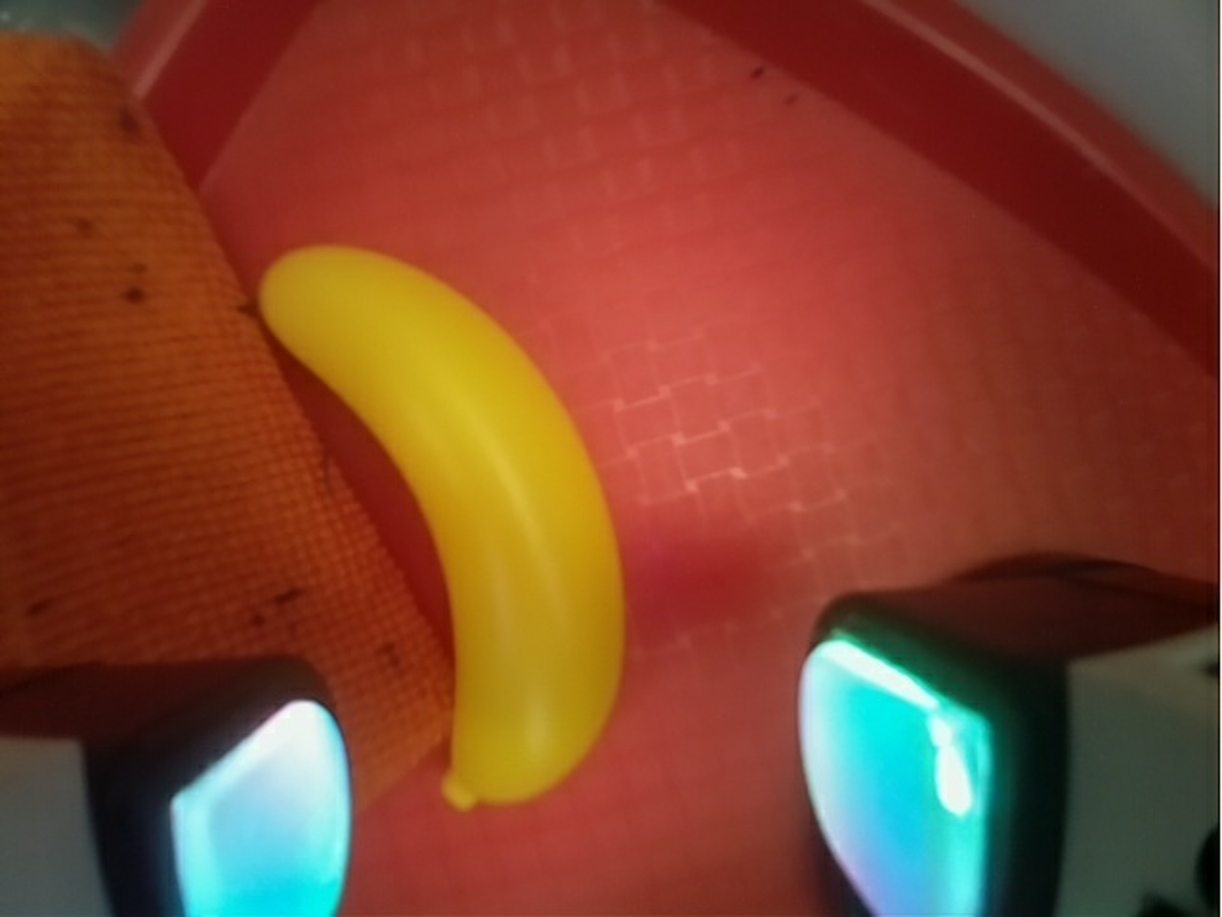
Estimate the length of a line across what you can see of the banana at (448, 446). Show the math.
True size ≈ 8.0 cm
Opposite edges: (375, 252), (572, 771)
Size in the image = √((572 - 375)² + (771 - 252)²) = 555 px
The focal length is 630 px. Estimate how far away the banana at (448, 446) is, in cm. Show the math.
Distance = focal length · true size / size in the image = 630 · 8.0 / 555 = 9.1 cm
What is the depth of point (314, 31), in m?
0.105
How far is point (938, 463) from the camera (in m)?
0.106
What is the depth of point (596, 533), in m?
0.088
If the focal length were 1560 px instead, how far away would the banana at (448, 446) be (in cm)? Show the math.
Distance = focal length · true size / size in the image = 1560 · 8.0 / 555 = 22.5 cm
